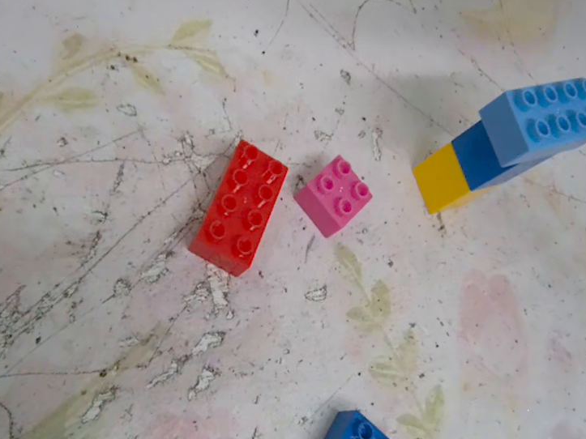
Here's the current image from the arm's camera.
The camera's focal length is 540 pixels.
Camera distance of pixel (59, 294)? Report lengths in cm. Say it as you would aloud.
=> twenty-five centimetres
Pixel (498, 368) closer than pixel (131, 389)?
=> no
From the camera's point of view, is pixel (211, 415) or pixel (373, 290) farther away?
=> pixel (373, 290)
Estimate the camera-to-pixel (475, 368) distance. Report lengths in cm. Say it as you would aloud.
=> thirty-five centimetres
